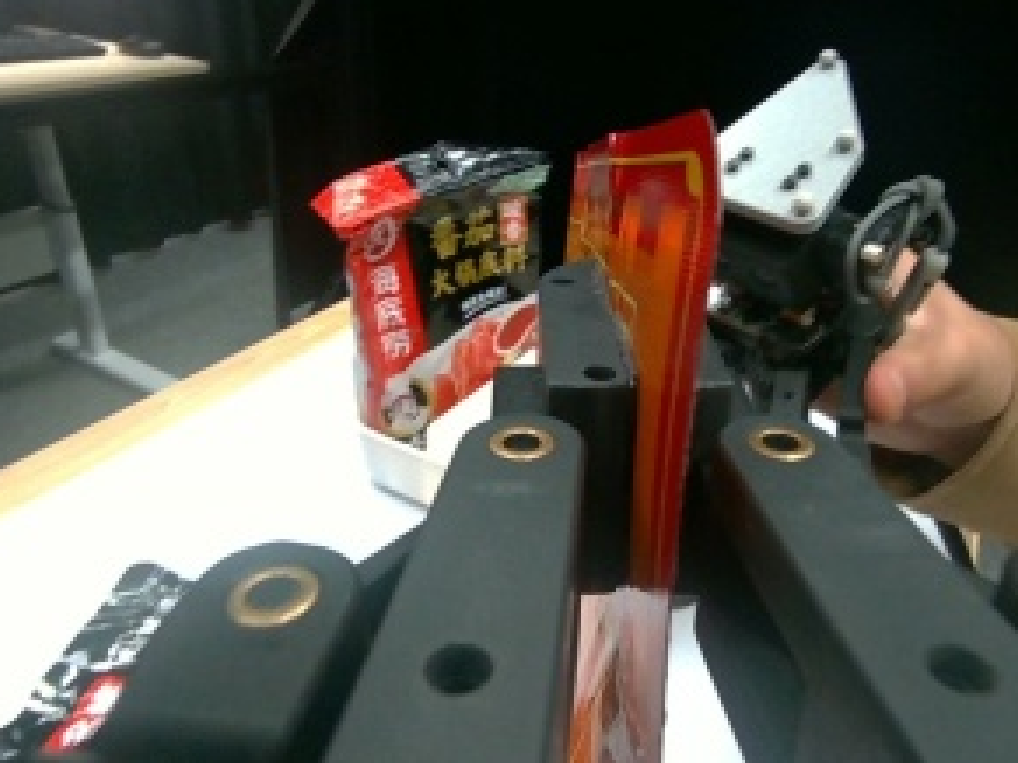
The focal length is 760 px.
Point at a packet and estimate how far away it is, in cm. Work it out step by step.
Position in the image: (428, 211)
Edges: (422, 151), (476, 387)
Size in pixels = √((476 − 422)² + (387 − 151)²) = 242 px
Actual size ≈ 15.0 cm
Distance from the camera = focal length × actual size / size in pixels = 760 × 15.0 / 242 = 47.1 cm
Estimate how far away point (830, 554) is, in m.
0.062
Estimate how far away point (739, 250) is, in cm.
26.0
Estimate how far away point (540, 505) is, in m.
0.069
